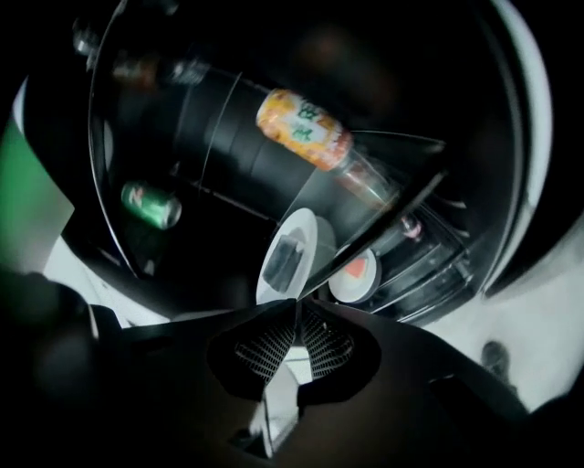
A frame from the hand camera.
How far from the surface at (x=345, y=196) is the orange-labelled bottle located at (x=303, y=131)?
Answer: about 18.6 cm
How far from the small round tub located at (x=353, y=273) is the dark fridge located at (x=228, y=155)?
Answer: about 39.3 cm
How far from the surface at (x=356, y=206) is the surface at (x=361, y=299)?
Answer: about 20.8 cm
How far from the surface at (x=399, y=283) is the surface at (x=234, y=183)?
Answer: about 57.0 cm
How far from the surface at (x=228, y=149) is the surface at (x=263, y=353)?
Answer: about 35.0 cm
Do you think the surface at (x=228, y=149) or the surface at (x=399, y=283) is closer to the camera?
Answer: the surface at (x=228, y=149)
